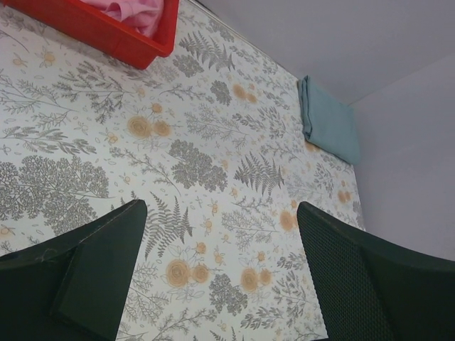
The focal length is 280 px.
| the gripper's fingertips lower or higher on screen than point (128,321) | higher |
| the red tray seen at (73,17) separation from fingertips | 0.394 metres |
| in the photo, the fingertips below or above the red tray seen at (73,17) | below |
